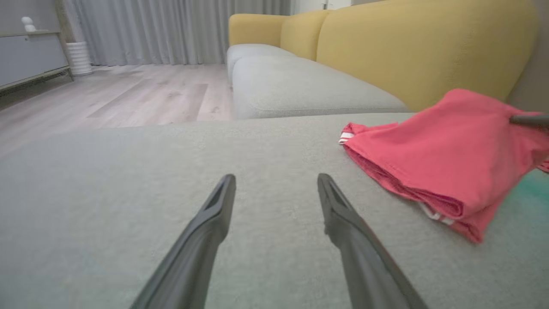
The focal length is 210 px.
[INFO] greater camera distance (the spot at pixel (x=220, y=28), the spot at pixel (x=96, y=95)): the spot at pixel (x=220, y=28)
[INFO] greater camera distance (the spot at pixel (x=101, y=95), the garment located at (x=450, y=159)): the spot at pixel (x=101, y=95)
[INFO] greater camera distance (the spot at pixel (x=470, y=170), the spot at pixel (x=112, y=10)): the spot at pixel (x=112, y=10)
[INFO] greater camera distance (the spot at pixel (x=179, y=20), the spot at pixel (x=300, y=172)): the spot at pixel (x=179, y=20)
